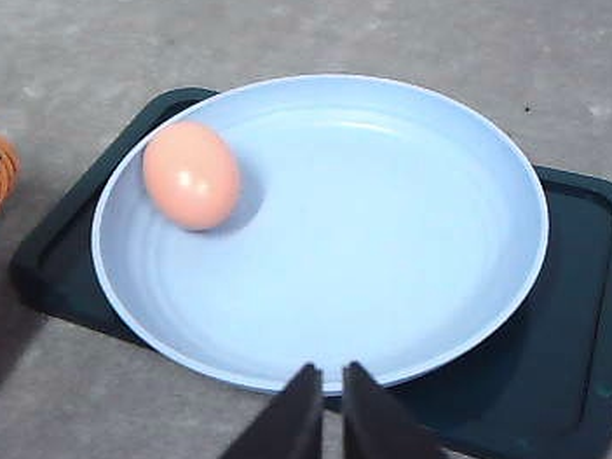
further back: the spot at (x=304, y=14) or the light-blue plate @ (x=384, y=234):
The spot at (x=304, y=14)
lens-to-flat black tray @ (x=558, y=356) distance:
32.5 cm
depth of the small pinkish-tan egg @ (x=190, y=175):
35.1 cm
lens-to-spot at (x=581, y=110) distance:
44.5 cm
